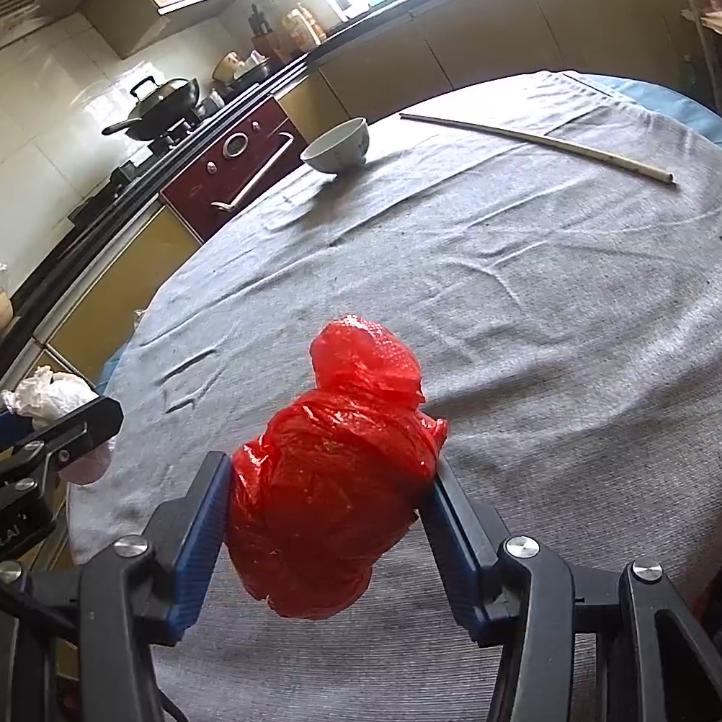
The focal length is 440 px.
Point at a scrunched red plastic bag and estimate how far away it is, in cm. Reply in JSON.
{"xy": [339, 472], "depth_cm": 10.3}
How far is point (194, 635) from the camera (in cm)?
23.4
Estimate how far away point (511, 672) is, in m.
0.048
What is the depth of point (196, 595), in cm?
7.9
